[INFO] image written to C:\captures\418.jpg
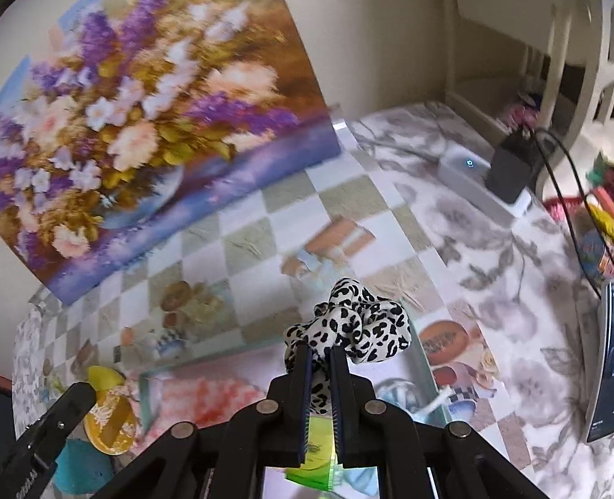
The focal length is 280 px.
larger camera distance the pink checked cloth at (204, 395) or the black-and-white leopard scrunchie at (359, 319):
The pink checked cloth.
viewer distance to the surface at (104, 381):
25.6 centimeters.
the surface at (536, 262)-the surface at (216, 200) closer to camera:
The surface at (536, 262).
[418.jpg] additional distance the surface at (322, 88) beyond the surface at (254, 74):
10.1 centimeters.
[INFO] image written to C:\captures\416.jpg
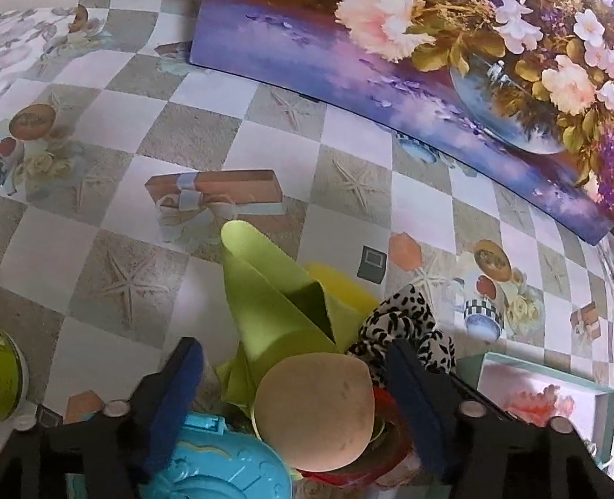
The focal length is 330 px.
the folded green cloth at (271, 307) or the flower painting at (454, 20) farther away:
The flower painting.
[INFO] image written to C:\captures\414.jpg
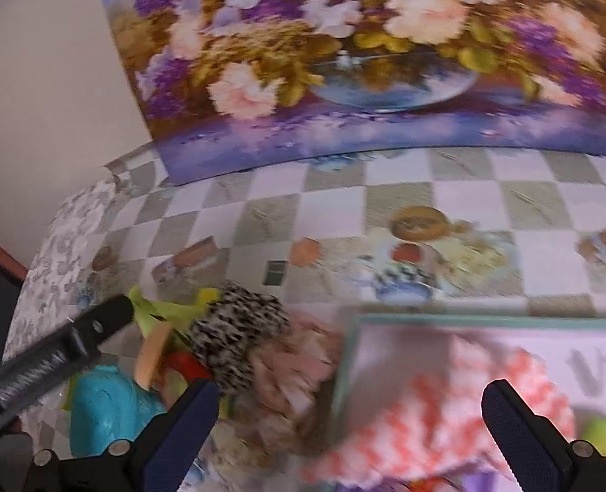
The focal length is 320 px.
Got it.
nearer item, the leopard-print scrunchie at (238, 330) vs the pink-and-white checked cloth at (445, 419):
The pink-and-white checked cloth.
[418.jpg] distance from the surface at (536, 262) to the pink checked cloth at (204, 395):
36.1 centimeters.
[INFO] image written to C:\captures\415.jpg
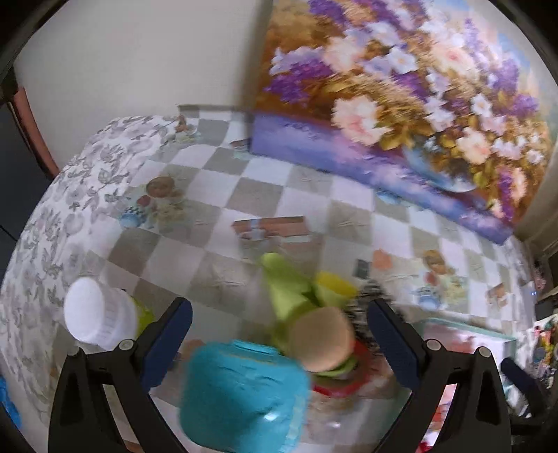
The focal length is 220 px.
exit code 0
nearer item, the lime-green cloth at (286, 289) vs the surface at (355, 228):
The lime-green cloth at (286, 289).
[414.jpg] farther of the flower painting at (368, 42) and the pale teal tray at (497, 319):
The flower painting.
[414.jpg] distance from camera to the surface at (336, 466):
13.5 centimeters.
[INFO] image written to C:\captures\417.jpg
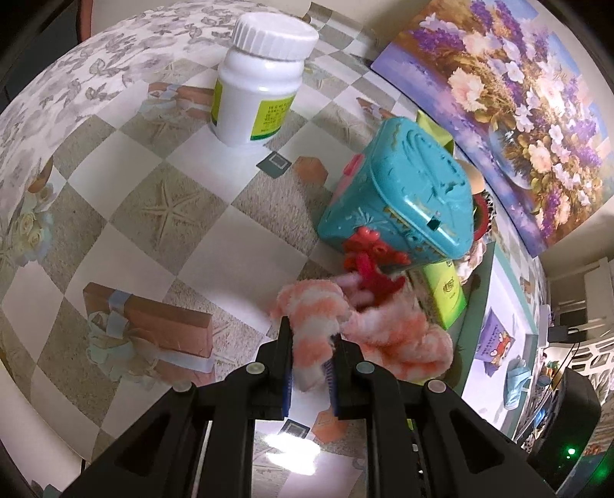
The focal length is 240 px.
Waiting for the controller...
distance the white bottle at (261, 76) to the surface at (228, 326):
15.3 centimeters.
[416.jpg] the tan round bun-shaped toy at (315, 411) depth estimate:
10.9 centimeters.
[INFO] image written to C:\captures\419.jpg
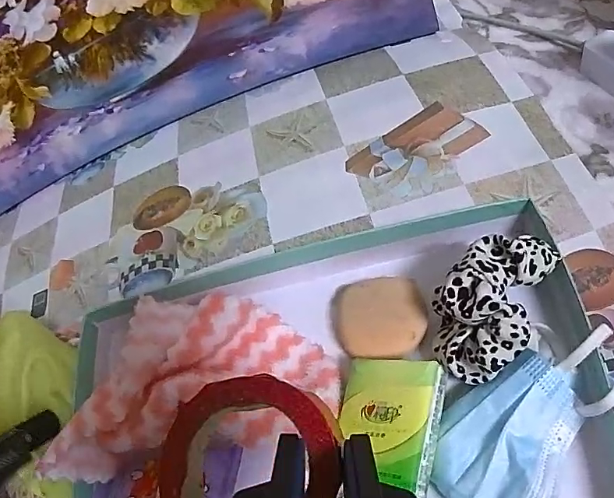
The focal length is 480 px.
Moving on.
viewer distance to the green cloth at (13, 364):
28.6 centimeters.
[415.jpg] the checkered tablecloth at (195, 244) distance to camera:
24.7 centimeters.
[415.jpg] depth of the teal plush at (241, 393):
10.4 centimeters.
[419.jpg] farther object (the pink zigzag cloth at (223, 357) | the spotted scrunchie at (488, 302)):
The pink zigzag cloth.
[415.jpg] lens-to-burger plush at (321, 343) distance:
13.0 centimeters.
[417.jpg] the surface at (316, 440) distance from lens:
13.5 centimeters.
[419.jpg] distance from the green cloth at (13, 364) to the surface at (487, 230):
32.9 centimeters.
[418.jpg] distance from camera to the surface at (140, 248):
37.7 centimeters.
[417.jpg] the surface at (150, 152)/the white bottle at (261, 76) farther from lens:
The surface at (150, 152).
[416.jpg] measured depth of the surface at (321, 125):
27.7 centimeters.
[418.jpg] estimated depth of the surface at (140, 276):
36.2 centimeters.
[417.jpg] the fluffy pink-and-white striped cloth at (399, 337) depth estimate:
12.6 centimeters.
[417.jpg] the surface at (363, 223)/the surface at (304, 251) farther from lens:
The surface at (304, 251).
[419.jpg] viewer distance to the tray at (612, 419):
18.1 centimeters.
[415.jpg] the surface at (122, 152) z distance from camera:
32.7 centimeters.
